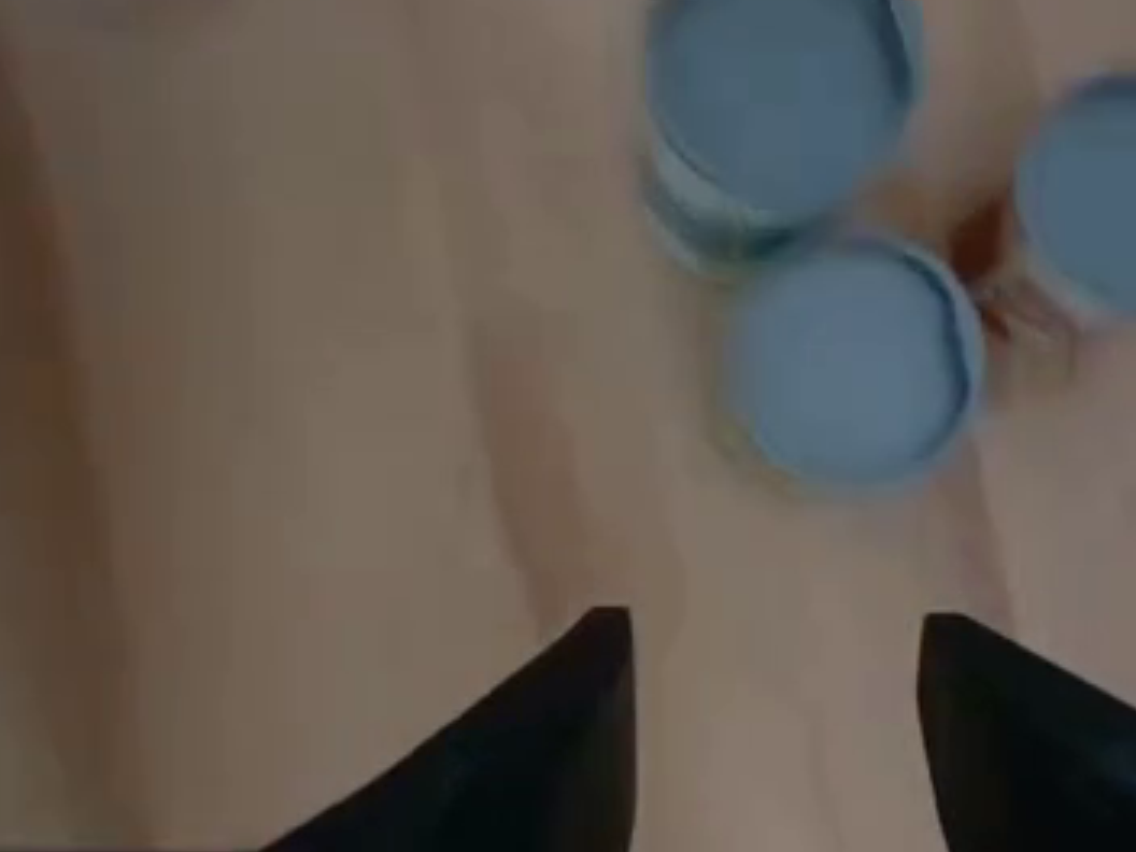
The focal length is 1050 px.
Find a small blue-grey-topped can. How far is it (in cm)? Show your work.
Position in the image: (785, 14)
Edges: (647, 98), (918, 98)
Span in the image = 918 - 647 = 271 px
True span ≈ 6.1 cm
Distance = focal length × true span / span in the image = 1050 × 6.1 / 271 = 23.6 cm
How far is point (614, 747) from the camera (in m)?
0.086
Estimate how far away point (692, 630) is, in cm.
30.5
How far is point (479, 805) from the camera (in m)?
0.064
